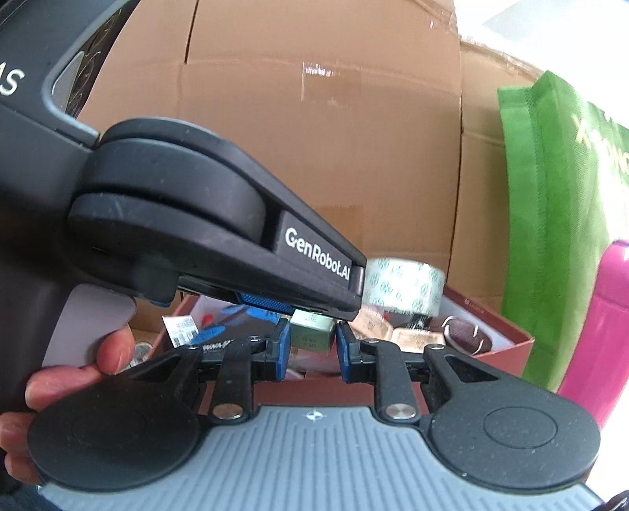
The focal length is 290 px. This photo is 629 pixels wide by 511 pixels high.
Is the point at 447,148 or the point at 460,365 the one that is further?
the point at 447,148

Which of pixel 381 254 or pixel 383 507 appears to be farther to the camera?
pixel 381 254

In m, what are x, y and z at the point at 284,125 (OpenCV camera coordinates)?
(-0.030, -0.125, 0.248)

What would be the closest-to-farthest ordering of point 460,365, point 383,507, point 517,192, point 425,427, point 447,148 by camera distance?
point 383,507 < point 425,427 < point 460,365 < point 517,192 < point 447,148

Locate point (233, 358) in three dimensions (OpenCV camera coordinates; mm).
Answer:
(-25, 29, 81)

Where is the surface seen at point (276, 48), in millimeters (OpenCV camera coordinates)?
(-39, -207, 227)

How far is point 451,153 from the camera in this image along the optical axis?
0.273 metres

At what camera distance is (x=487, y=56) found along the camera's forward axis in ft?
0.825

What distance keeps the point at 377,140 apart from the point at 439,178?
0.077 m

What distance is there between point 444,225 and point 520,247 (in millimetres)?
87

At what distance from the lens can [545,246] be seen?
200 mm

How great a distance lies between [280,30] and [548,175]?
0.936 feet

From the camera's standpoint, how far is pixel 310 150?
257mm

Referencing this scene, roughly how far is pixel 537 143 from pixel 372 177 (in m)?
0.167

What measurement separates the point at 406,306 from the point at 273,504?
0.215 m

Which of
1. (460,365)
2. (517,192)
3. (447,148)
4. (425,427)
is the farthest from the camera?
(447,148)

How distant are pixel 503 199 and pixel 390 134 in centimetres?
15.6

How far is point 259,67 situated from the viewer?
230 mm

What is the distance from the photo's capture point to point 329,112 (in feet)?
0.820

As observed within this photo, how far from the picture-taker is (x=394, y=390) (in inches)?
2.61

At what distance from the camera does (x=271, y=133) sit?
0.249m

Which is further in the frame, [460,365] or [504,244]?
[504,244]

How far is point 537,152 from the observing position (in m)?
0.195
